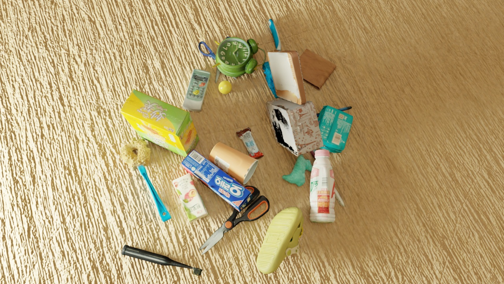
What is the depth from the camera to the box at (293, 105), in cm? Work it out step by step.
Opposite edges: (276, 50), (302, 154)
Physical size across the line of sight ~ 28.4 cm
Apparent size = sqrt((302 - 276)**2 + (154 - 50)**2) = 107 px
Focal length ~ 360 px
Depth = focal length * physical size / apparent size = 360 * 28.4 / 107 = 95.6 cm
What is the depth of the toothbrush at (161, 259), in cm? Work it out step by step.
Opposite edges: (122, 249), (202, 271)
Physical size across the line of sight ~ 21.4 cm
Apparent size = sqrt((202 - 122)**2 + (271 - 249)**2) = 83 px
Depth = focal length * physical size / apparent size = 360 * 21.4 / 83 = 92.8 cm
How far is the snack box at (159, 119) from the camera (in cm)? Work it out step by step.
Opposite edges: (122, 106), (198, 139)
Physical size across the line of sight ~ 22.0 cm
Apparent size = sqrt((198 - 122)**2 + (139 - 106)**2) = 83 px
Depth = focal length * physical size / apparent size = 360 * 22.0 / 83 = 95.4 cm
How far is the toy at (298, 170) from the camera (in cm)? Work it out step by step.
Opposite edges: (308, 159), (290, 183)
Physical size across the line of sight ~ 8.5 cm
Apparent size = sqrt((308 - 290)**2 + (183 - 159)**2) = 30 px
Depth = focal length * physical size / apparent size = 360 * 8.5 / 30 = 102.0 cm
